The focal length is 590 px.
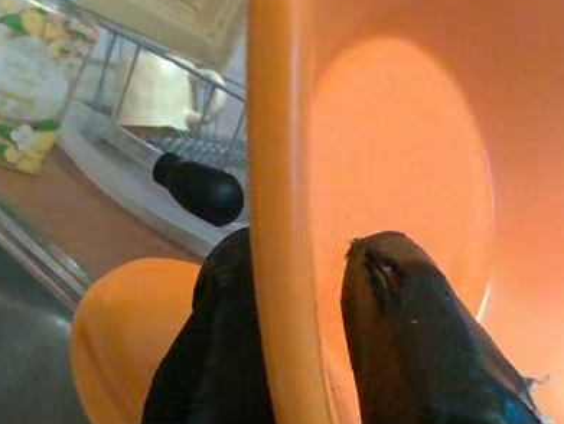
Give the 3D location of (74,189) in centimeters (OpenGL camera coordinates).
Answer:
(-16.1, 1.7, -44.8)

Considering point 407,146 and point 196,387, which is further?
point 407,146

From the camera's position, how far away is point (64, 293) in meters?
0.30

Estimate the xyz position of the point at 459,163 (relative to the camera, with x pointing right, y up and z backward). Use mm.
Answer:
(48, 13, -160)

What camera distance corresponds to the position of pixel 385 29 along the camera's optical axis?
0.13 metres

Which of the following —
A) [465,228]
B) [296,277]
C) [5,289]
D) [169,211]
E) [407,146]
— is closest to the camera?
[296,277]

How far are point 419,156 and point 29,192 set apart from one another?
33.2 cm

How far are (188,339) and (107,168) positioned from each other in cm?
43.0

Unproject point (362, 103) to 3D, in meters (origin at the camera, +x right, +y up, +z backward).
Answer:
(0.017, 0.024, -0.127)

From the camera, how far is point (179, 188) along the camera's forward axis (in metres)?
0.45

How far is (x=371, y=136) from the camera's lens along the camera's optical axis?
0.424ft

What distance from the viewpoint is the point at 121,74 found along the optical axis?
0.55 meters

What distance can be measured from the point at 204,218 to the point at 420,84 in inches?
12.63

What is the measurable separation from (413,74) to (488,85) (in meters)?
0.03

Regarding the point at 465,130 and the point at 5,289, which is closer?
the point at 465,130

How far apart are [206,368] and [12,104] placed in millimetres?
389

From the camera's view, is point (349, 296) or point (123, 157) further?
point (123, 157)

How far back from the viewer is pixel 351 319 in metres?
0.09

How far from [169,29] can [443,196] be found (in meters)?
0.59

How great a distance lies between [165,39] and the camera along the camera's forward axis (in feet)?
2.23

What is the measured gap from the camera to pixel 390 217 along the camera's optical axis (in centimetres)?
13.4

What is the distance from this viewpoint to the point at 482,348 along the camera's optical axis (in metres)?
0.07

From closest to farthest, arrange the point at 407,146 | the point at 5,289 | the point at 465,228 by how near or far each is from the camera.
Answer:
the point at 407,146 < the point at 465,228 < the point at 5,289
